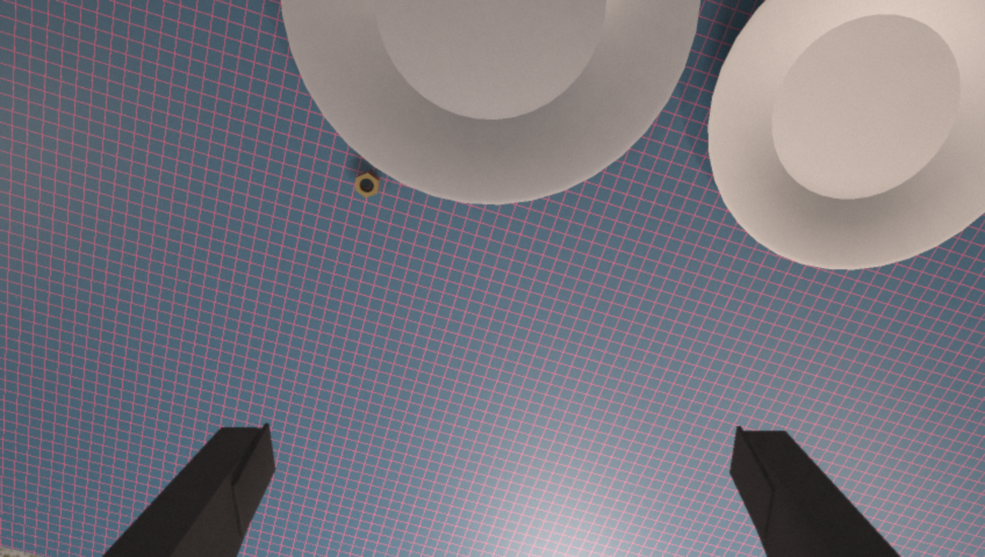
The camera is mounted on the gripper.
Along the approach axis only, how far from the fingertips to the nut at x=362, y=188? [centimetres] 28.9 centimetres
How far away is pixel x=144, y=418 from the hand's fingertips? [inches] 16.9 inches
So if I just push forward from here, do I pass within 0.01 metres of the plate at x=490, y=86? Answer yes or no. no
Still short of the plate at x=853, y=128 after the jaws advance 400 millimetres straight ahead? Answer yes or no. no
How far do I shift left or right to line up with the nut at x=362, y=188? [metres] 0.080 metres left
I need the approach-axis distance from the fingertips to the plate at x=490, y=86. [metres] 0.286 metres
